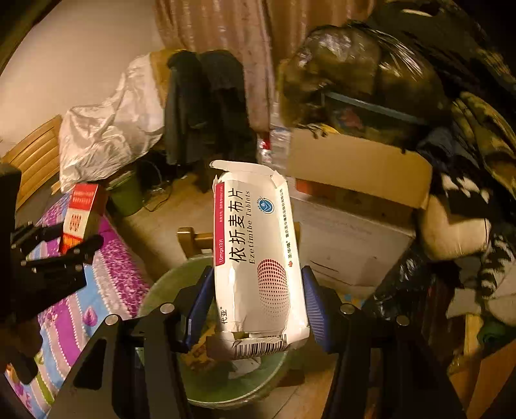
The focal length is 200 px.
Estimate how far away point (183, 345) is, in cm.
6.0
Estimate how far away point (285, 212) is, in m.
0.14
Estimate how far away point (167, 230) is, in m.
1.21
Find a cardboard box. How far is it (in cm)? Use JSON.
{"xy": [355, 164], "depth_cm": 42.8}
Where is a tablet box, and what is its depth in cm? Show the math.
Pixel: (258, 258)
Endpoints: (213, 259), (299, 261)
Apparent size = √((299 - 213)² + (261 - 259)²) = 86 px
True size ≈ 5.1 cm
Depth = focal length · true size / apparent size = 200 · 5.1 / 86 = 11.9 cm
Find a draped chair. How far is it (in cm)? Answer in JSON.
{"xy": [206, 106], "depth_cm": 97.8}
